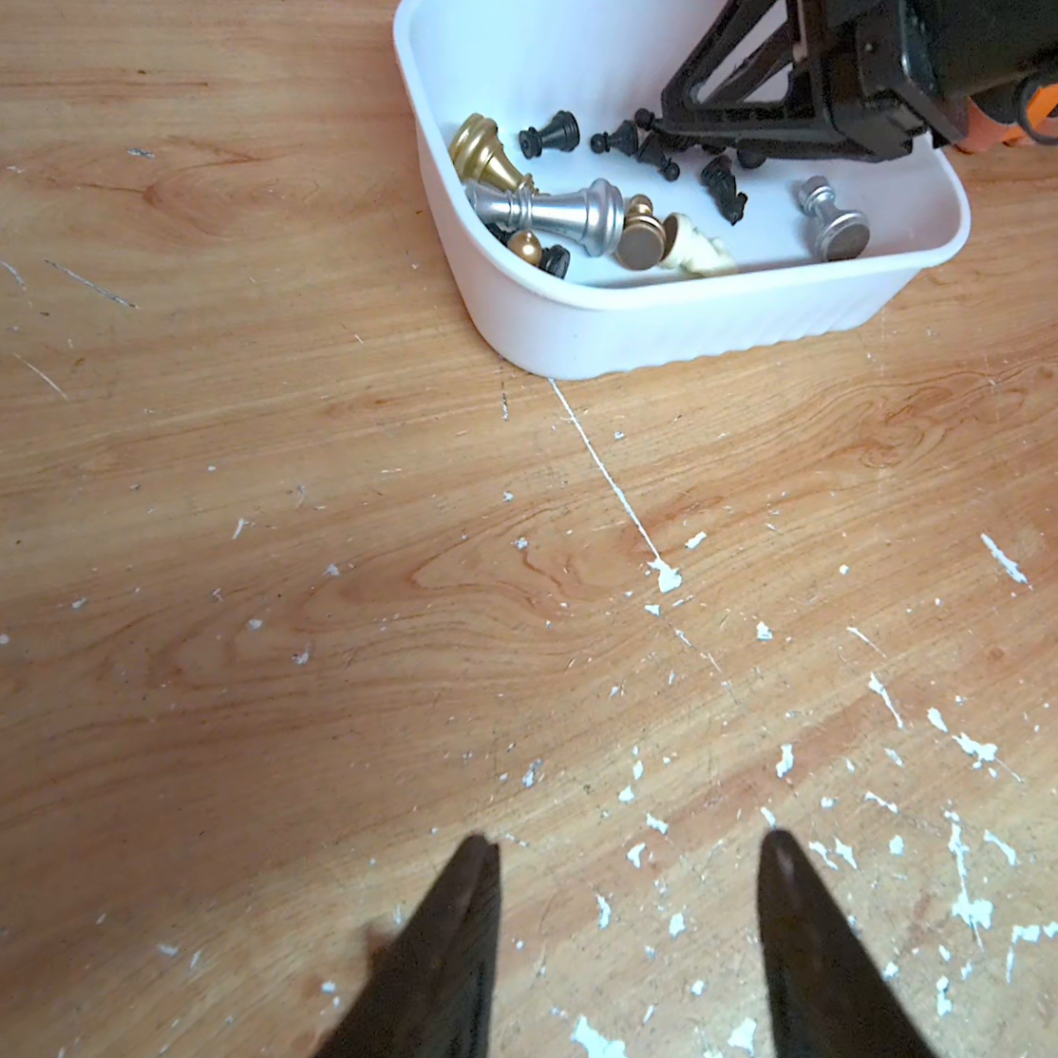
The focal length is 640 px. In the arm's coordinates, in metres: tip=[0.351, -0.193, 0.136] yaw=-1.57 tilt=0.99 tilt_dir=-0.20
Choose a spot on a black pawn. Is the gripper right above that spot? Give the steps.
Black pawn: pixel (554, 135)
Going straight down, the gripper lands at: (514, 866)
Gap right in the image ~ -0.007 m (measured in the arm's xy plane; from this camera angle, the point appears right of the landing spot)
Gap up in the image ~ 0.297 m
Image right, in the arm's axes = (cos(yaw), sin(yaw)) = (cos(-1.57), sin(-1.57)) = (0.001, -1.000)
Image up, in the arm's axes = (-sin(yaw), cos(yaw)) = (1.000, 0.001)
Move = gap right * image right + gap up * image up = -0.007 * (0.001, -1.000) + 0.297 * (1.000, 0.001) = (0.297, 0.007) m
Target = tip + move = (0.351, -0.193) + (0.297, 0.007) = (0.648, -0.186) m
Length of the move = sqrt(0.297**2 + 0.007**2) = 0.297 m
Lined up (within 0.02 m)? 0.297 >= 0.02, so no
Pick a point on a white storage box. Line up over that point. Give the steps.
White storage box: pixel (516, 44)
Going straight down, the gripper lands at: (514, 866)
Gap right in the image ~ -0.031 m
Gap up in the image ~ 0.305 m
Image right, in the arm's axes = (cos(yaw), sin(yaw)) = (cos(-1.57), sin(-1.57)) = (0.001, -1.000)
Image up, in the arm's axes = (-sin(yaw), cos(yaw)) = (1.000, 0.001)
Move = gap right * image right + gap up * image up = -0.031 * (0.001, -1.000) + 0.305 * (1.000, 0.001) = (0.305, 0.031) m
Target = tip + move = (0.351, -0.193) + (0.305, 0.031) = (0.656, -0.162) m
Length of the move = sqrt(0.305**2 + 0.031**2) = 0.307 m
Lined up before the move (within 0.02 m)? 0.307 >= 0.02, so no
